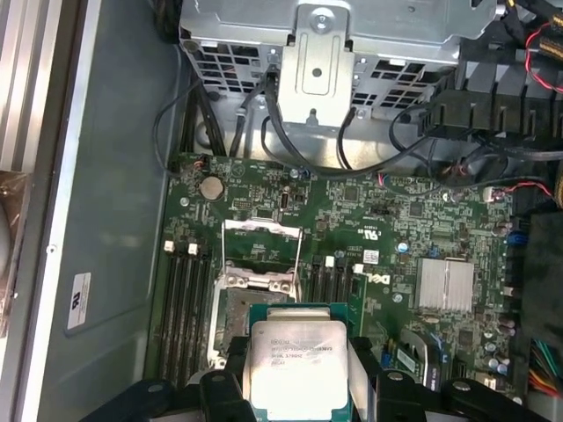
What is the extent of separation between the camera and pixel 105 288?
22.5 centimetres

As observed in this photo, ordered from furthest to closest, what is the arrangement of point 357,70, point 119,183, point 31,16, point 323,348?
point 31,16
point 357,70
point 119,183
point 323,348

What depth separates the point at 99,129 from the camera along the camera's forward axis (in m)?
0.196

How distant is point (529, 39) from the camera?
0.224 m

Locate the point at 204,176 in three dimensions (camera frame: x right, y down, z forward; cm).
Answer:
(-6.7, -3.5, 31.2)

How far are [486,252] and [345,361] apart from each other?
214mm

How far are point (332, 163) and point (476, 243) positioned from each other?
145mm

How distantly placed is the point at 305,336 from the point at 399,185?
0.644 feet

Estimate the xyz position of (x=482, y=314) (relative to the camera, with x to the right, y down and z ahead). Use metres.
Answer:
(0.175, 0.086, 0.298)

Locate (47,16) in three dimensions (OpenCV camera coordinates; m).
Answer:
(-0.235, -0.202, 0.351)

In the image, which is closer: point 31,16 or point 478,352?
point 478,352

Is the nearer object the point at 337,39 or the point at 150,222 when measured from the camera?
the point at 337,39

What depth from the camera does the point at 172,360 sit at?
0.299 meters

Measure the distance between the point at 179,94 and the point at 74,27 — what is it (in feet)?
0.486

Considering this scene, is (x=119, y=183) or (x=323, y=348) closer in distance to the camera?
(x=323, y=348)

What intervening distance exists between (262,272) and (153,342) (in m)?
0.112

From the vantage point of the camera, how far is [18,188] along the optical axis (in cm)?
32.9

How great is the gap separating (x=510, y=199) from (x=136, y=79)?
319 millimetres

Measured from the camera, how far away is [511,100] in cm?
23.6

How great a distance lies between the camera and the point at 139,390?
0.102 meters

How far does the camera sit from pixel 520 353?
282 mm

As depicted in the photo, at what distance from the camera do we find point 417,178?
308mm

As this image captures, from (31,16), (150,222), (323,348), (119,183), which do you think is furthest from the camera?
(31,16)
